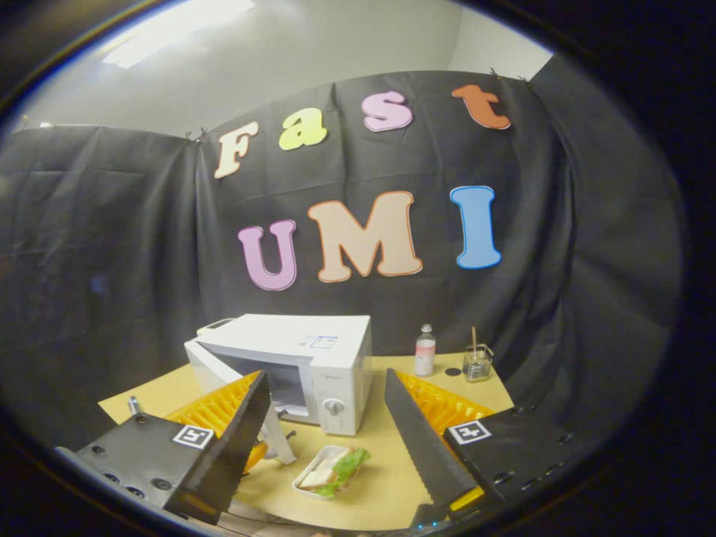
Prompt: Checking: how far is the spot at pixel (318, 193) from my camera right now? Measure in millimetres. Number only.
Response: 813

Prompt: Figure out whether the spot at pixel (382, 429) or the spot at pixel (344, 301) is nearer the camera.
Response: spot at pixel (382, 429)

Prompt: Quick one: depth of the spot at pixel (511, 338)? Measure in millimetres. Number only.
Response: 722

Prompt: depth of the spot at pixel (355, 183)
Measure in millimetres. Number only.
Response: 777

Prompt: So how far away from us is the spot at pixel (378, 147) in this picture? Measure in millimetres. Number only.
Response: 747

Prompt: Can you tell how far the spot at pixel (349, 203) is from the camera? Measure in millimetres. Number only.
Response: 787

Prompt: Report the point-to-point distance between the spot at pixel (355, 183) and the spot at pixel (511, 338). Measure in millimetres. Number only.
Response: 851

